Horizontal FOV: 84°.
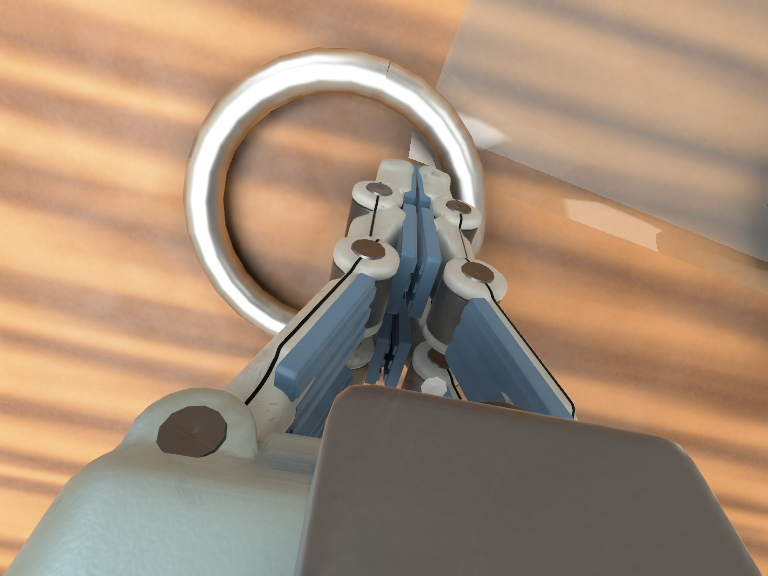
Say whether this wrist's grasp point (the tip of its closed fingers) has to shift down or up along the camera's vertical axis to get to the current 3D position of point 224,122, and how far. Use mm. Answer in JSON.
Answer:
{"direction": "up", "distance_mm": 41}

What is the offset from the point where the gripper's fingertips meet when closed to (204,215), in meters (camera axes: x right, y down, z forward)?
(-0.070, -0.011, 0.005)

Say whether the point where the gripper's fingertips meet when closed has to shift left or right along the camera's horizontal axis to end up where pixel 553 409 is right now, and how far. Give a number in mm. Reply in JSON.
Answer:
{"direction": "right", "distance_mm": 22}

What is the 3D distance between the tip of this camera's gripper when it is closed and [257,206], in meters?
0.060

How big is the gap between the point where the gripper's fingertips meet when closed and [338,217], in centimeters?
3.4

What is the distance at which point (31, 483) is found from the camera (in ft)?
0.680

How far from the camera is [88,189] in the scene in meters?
0.163

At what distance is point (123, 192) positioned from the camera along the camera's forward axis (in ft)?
0.536

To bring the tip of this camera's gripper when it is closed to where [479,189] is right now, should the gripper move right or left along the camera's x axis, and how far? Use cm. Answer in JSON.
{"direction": "right", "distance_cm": 2.9}

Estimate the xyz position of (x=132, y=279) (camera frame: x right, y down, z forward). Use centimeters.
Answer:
(-10.4, -0.4, 17.5)

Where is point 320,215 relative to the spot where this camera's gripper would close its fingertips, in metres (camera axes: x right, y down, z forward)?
(-0.031, -0.014, 0.019)

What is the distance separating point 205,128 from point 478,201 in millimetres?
98

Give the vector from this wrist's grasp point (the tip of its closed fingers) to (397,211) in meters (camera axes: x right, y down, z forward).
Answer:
(-0.002, -0.006, -0.034)

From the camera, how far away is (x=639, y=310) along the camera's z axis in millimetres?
186

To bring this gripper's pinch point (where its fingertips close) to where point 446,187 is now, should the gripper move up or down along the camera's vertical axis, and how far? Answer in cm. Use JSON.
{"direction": "up", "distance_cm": 1.8}

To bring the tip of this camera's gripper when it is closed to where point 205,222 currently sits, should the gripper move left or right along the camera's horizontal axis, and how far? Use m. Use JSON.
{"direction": "left", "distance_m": 0.070}

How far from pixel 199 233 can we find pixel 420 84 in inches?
3.70

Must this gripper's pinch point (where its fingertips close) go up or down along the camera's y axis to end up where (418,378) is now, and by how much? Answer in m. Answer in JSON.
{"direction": "down", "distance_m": 0.039}

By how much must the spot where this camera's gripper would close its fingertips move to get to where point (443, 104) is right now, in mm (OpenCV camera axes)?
(15, -47, -5)
